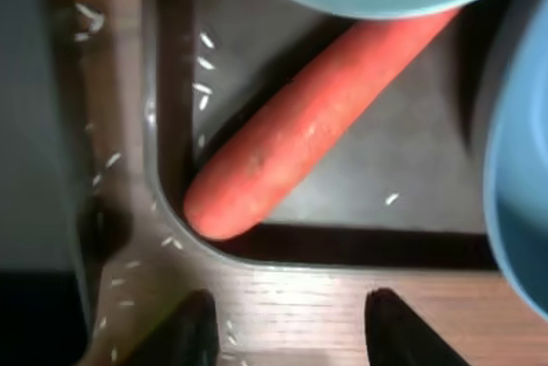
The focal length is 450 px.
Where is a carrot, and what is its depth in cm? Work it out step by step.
Pixel: (262, 163)
Endpoints: (288, 84), (341, 135)
Apparent size = sqrt((341 - 288)^2 + (135 - 84)^2) = 74 px
Actual size ≈ 2.5 cm
Distance = focal length * actual size / apparent size = 450 * 2.5 / 74 = 15.2 cm
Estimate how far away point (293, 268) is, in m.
0.20
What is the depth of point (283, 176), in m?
0.16
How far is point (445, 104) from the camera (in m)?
0.17
